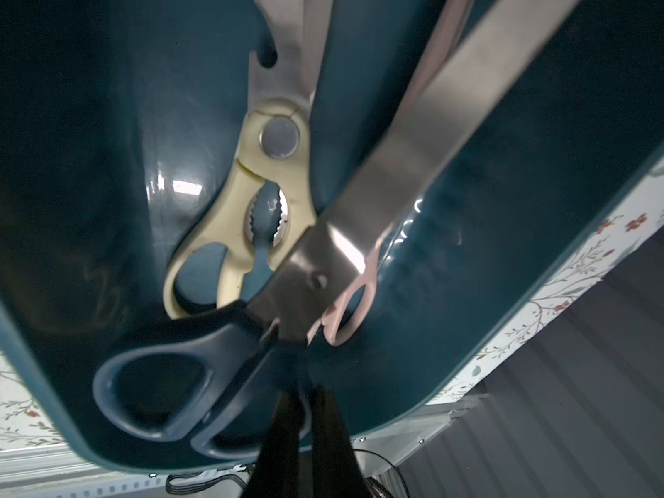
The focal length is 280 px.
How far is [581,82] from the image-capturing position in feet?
0.289

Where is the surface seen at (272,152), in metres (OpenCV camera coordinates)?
(-0.024, -0.035, 0.108)

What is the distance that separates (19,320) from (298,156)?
0.095 meters

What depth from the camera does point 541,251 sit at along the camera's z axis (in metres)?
0.102

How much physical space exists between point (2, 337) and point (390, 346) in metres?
0.170

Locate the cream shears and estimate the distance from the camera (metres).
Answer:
[242, 207], 0.117 metres

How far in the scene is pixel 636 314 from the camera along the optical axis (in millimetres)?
328

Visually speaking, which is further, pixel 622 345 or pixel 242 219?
pixel 622 345

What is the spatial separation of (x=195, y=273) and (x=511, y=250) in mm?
145

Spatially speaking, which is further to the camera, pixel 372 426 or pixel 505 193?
pixel 372 426

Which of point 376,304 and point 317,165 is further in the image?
point 376,304

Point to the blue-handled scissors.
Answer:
[225,345]

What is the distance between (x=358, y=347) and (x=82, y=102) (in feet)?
0.610

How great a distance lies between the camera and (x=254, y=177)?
11.2 centimetres

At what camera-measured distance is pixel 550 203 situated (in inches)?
3.88

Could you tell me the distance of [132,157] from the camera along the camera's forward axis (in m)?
0.099

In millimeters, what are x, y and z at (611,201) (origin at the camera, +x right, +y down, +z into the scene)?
(78, -12, 85)

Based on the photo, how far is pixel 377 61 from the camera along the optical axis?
10.4 centimetres

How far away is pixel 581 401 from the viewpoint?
36.2 centimetres
